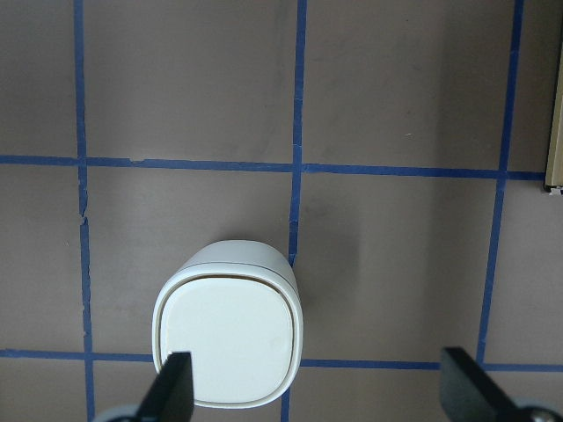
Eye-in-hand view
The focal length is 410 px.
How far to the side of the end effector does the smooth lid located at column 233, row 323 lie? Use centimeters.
Something like 5.5cm left.
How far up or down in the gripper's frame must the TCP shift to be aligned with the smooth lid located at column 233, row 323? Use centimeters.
It's 5.4cm down in the gripper's frame.
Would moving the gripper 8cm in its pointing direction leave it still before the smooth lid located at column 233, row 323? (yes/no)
yes
